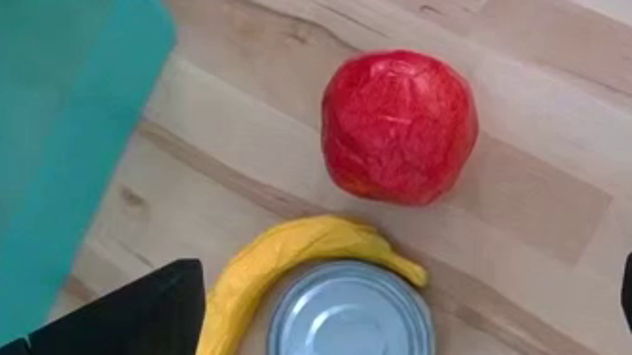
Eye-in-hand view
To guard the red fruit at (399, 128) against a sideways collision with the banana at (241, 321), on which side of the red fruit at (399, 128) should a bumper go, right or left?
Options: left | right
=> left
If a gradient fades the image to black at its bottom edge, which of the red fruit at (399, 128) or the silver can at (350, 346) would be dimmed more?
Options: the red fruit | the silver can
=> the silver can
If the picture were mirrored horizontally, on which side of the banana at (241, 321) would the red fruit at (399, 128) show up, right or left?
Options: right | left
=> left
